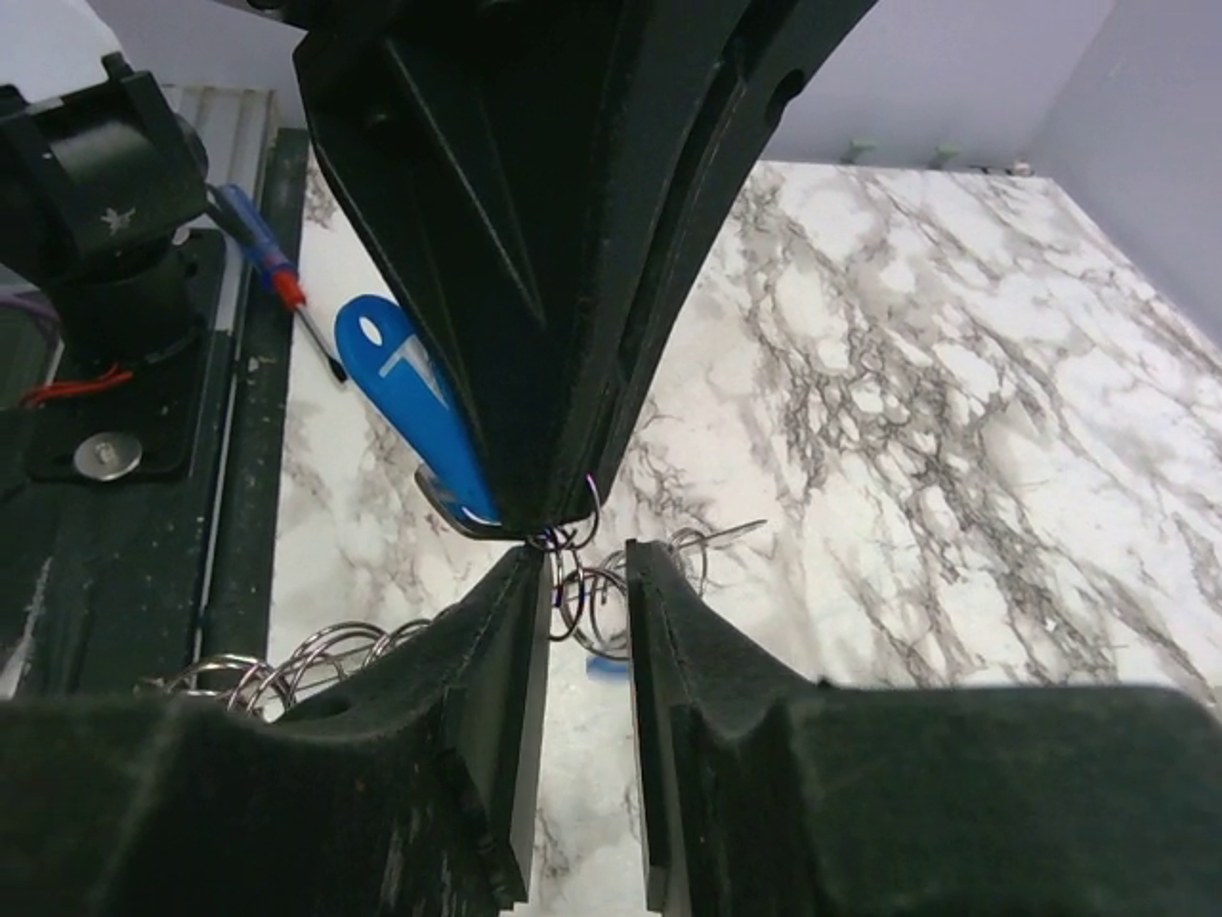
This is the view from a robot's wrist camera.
Q: So how far away from us is the blue key in this picture?
A: Looks like 5.0in.
Q: What size is the blue key along its longest edge?
A: Estimated 1.8in.
Q: Could you tell me the width of the blue key?
A: Maybe 0.4in.
